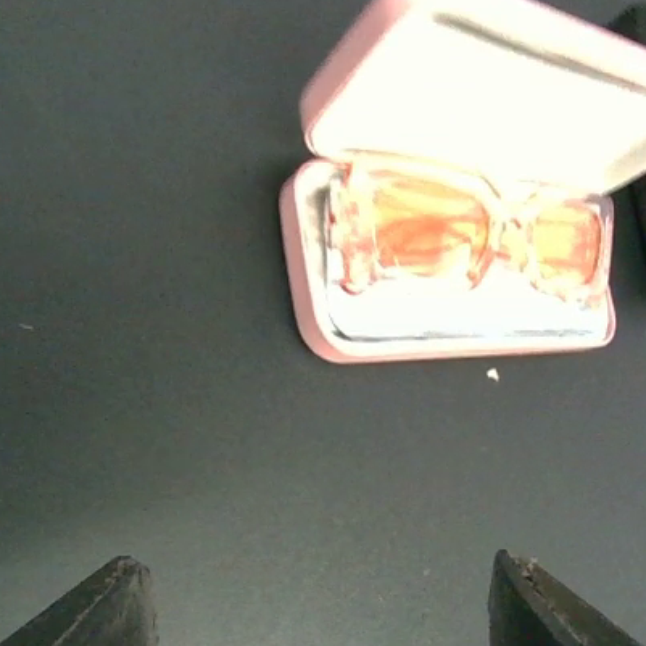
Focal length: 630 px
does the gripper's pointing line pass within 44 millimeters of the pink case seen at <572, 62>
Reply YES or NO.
NO
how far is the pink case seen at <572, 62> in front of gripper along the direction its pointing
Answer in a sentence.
The approach depth from the fingertips to the pink case seen at <572, 62> is about 14.6 centimeters.
